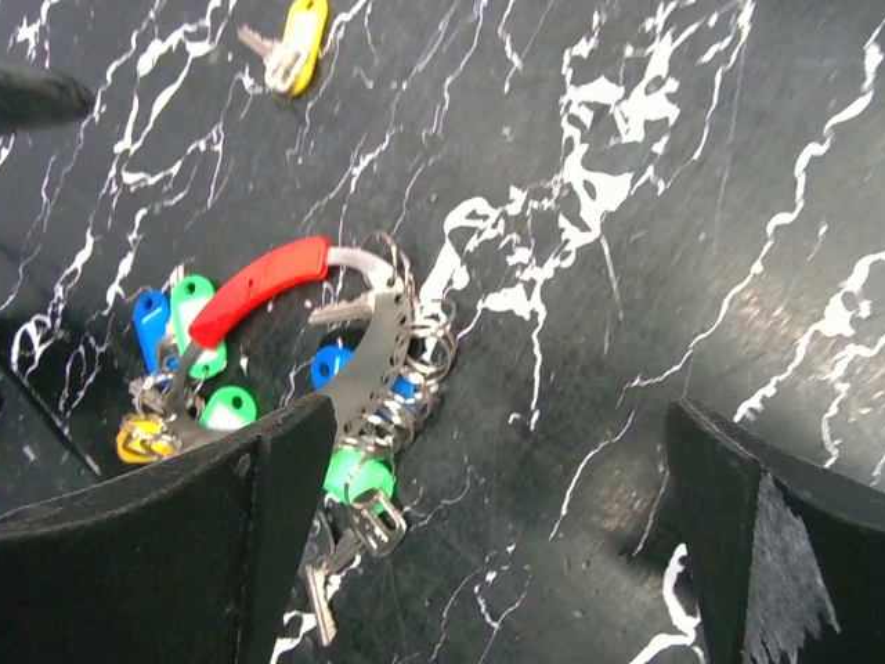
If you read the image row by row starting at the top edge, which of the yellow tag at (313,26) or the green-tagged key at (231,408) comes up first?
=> the yellow tag
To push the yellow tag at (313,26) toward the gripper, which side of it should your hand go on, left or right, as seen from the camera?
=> left
